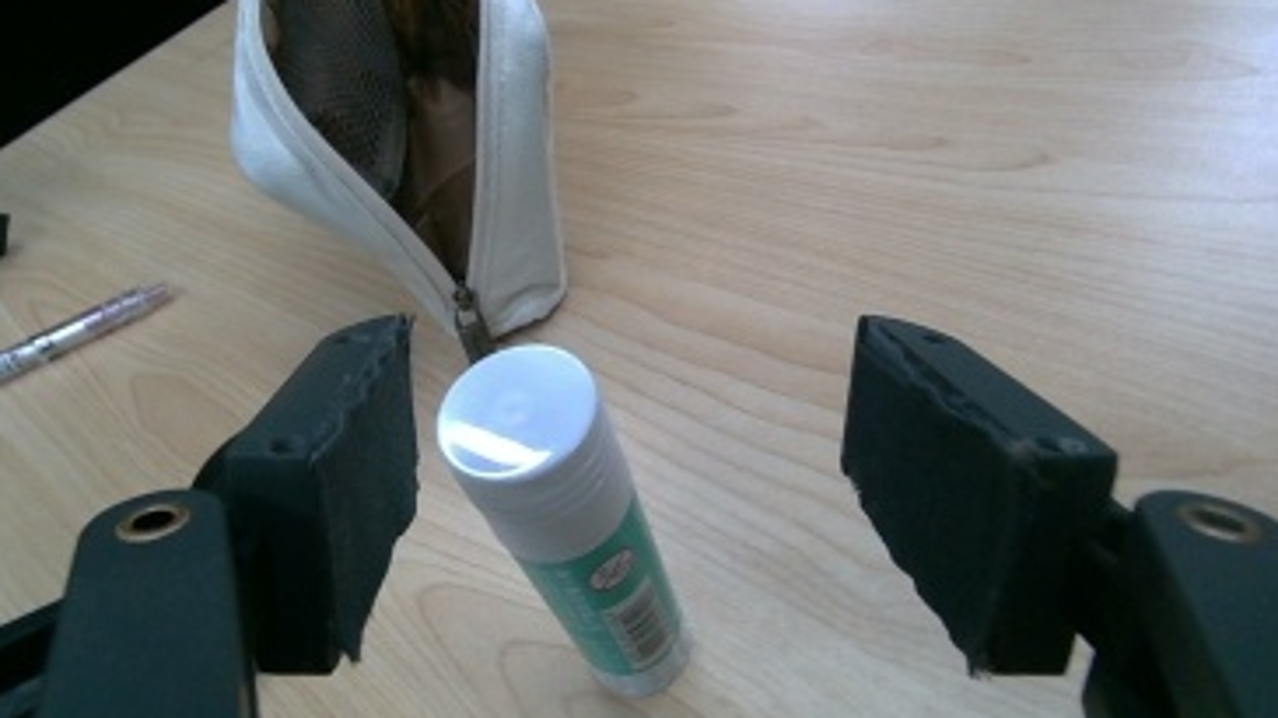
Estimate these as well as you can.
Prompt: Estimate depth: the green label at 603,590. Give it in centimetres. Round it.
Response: 13 centimetres

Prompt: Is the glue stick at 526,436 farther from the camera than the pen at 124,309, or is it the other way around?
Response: the pen

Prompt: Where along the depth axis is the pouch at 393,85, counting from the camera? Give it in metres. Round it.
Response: 0.30 metres

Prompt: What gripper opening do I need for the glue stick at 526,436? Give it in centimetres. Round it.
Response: 2 centimetres

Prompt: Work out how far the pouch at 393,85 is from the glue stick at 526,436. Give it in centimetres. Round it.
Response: 23 centimetres

